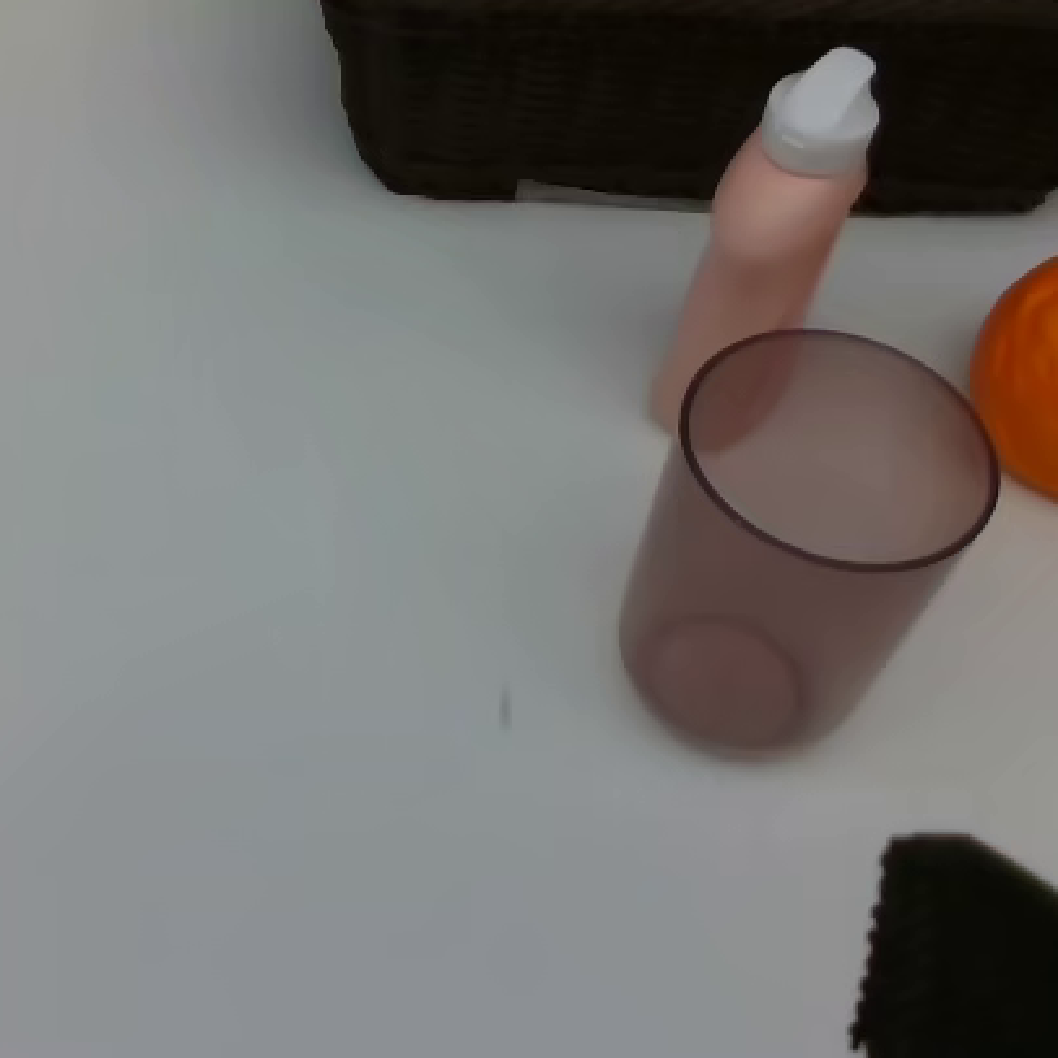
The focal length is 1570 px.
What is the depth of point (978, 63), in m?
0.47
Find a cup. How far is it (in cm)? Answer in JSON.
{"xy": [827, 490], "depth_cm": 37.9}
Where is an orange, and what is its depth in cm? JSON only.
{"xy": [1051, 373], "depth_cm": 43.5}
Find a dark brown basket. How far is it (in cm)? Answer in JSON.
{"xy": [560, 32], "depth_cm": 45.6}
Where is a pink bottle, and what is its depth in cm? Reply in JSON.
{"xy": [786, 196], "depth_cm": 40.3}
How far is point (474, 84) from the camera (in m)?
0.48
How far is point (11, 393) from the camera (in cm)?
46.9
